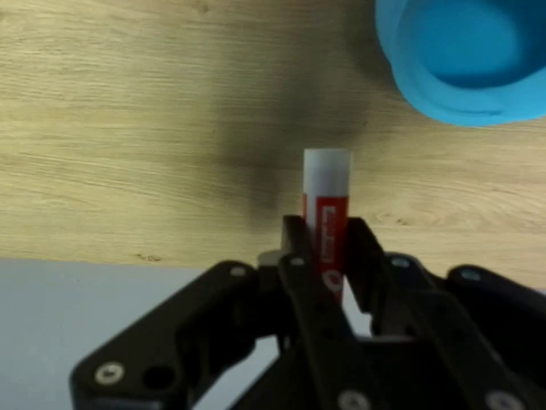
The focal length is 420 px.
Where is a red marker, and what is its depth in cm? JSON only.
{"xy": [326, 163], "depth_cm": 15.3}
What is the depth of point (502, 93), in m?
0.199
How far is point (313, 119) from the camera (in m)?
0.296
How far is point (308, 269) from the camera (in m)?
0.122
